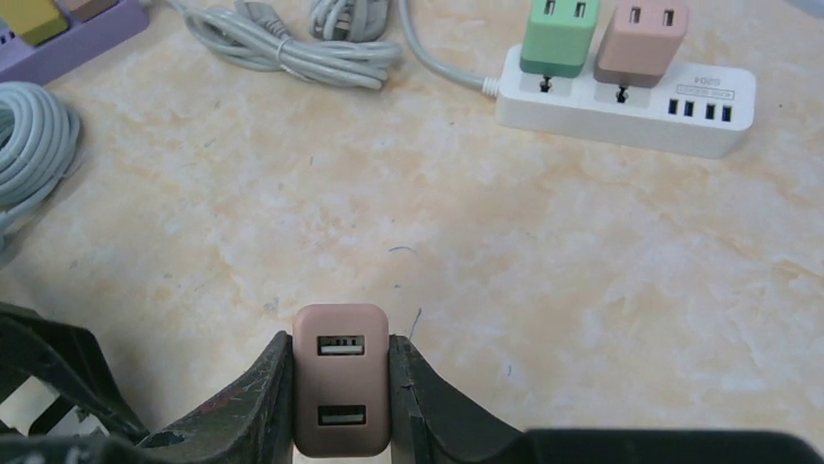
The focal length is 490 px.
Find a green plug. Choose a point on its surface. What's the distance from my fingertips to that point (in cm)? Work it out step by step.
Where the fingertips would meet: at (350, 343), depth ≈ 14.9 cm
Green plug: at (561, 27), depth ≈ 30.0 cm
Forward = object depth - fingertip depth = 30.0 - 14.9 = 15.1 cm
Right of the fingertips ≈ 12.6 cm
Down from the fingertips ≈ -17.3 cm
Straight-line distance = sqrt(forward^2 + right^2 + down^2) = sqrt(15.1^2 + 12.6^2 + (-17.3)^2) = 26.2 cm
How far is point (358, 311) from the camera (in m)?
0.130
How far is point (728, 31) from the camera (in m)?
0.364
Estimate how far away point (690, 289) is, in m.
0.307
